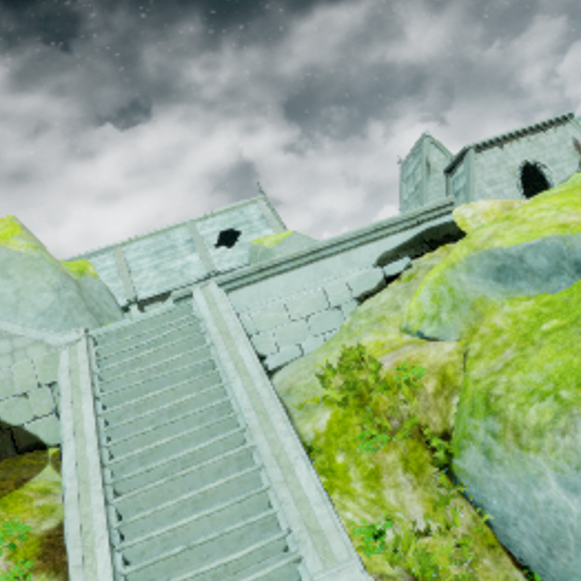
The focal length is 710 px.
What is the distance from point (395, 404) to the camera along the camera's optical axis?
1051 cm

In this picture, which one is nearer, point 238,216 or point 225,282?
point 225,282

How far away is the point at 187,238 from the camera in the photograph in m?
54.6

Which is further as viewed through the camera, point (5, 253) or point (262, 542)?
point (5, 253)

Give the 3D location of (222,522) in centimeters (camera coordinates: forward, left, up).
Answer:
(912, 83, -289)

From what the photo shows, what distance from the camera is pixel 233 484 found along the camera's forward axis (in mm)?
9489

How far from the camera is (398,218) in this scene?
47.6ft

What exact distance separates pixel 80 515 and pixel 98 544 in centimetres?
66

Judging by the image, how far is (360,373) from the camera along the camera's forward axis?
11.3 m

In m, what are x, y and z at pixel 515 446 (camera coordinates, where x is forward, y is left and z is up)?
(8.55, -2.72, -1.87)

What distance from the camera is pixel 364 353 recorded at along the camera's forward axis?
11.4 m

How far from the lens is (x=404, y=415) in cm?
1034

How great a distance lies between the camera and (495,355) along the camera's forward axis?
10052 mm

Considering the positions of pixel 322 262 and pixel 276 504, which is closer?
pixel 276 504

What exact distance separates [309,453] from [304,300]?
412cm

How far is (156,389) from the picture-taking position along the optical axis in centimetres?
1176

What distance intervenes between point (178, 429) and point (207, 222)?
45849 mm

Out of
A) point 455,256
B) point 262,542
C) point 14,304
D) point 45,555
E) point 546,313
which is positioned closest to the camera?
point 262,542

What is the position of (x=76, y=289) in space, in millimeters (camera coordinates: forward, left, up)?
(21235, 6288, 71)

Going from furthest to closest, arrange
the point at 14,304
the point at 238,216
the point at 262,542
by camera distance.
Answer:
the point at 238,216
the point at 14,304
the point at 262,542

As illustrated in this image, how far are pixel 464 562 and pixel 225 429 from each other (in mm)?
3807

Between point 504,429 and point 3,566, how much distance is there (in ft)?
20.9

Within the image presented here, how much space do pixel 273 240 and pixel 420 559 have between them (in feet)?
53.2
